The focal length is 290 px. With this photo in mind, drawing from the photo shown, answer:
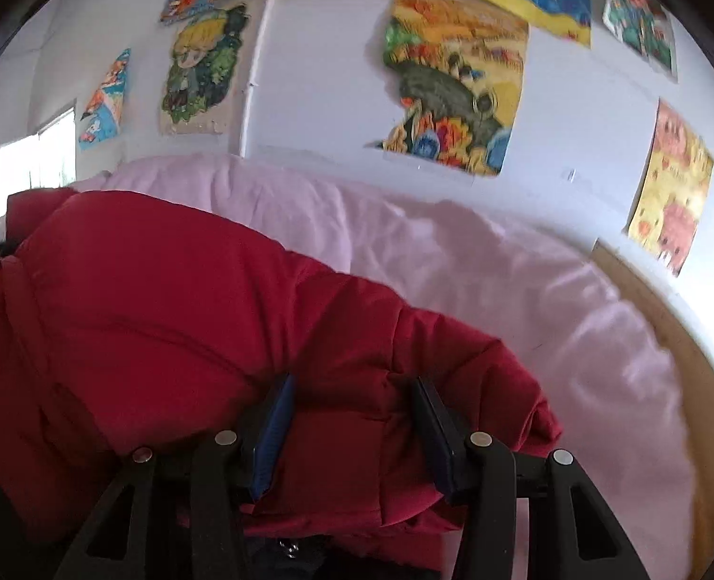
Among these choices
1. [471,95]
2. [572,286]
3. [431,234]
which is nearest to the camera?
[572,286]

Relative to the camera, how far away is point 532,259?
286 mm

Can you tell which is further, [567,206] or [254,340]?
[567,206]

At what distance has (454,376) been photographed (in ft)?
0.349

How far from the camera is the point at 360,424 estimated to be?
0.319 feet

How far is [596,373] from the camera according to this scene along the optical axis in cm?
15.3

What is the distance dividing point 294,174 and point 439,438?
16.21 inches

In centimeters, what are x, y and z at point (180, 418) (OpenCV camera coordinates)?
(-5.8, 4.1, 7.6)

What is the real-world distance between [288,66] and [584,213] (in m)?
0.642

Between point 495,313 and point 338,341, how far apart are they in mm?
174

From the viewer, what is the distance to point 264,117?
19.62 inches

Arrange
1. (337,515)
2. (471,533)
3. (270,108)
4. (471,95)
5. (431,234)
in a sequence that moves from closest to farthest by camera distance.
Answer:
(471,533), (337,515), (431,234), (471,95), (270,108)

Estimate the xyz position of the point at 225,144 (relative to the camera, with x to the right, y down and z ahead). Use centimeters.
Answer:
(-29.0, -32.9, 54.2)

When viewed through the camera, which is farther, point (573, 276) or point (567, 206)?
point (567, 206)

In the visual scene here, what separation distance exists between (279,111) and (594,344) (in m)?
0.614

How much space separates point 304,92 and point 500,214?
43.8cm

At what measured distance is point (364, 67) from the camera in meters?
0.414

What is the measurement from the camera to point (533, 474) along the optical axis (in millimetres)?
59

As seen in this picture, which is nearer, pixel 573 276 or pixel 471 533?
pixel 471 533

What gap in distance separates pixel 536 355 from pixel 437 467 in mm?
161

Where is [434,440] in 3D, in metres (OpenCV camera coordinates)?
(0.024, 0.045, 0.077)

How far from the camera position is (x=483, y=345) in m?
0.110

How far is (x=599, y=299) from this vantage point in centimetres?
21.4
